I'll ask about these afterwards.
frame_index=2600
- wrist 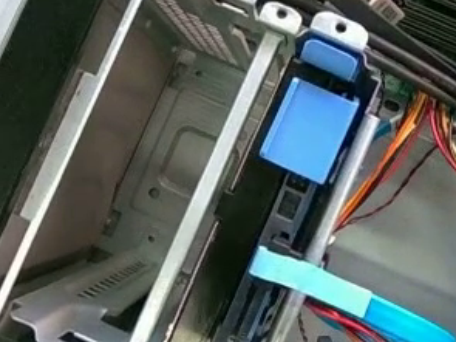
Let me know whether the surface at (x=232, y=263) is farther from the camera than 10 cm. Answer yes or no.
yes
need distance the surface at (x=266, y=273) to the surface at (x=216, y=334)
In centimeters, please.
about 2.9 cm
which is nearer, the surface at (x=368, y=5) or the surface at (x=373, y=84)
the surface at (x=373, y=84)
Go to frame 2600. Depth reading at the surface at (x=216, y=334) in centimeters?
about 18.7 cm
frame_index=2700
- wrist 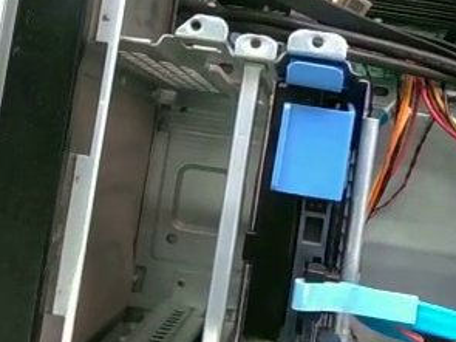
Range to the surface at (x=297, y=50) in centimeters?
about 17.5 cm
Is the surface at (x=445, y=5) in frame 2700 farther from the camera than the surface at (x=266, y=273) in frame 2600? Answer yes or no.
yes
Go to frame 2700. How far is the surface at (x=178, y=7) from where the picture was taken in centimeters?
about 31.3 cm
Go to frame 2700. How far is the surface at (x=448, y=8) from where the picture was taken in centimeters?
about 30.1 cm
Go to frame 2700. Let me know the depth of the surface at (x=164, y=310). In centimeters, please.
about 31.2 cm
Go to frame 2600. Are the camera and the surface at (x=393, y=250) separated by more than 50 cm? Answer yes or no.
no
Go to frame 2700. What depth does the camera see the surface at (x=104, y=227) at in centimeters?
about 26.5 cm
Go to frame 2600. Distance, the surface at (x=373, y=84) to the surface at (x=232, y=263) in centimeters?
about 7.0 cm
